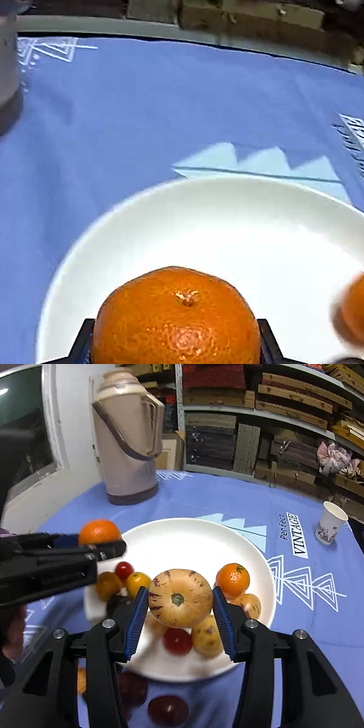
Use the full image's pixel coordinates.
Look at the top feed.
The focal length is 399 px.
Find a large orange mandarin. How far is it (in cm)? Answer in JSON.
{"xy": [176, 344], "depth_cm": 9.2}
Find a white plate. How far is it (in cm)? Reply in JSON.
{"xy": [241, 228], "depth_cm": 27.4}
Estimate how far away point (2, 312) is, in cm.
21.8
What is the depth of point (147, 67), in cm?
44.7
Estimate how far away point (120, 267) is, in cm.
23.0
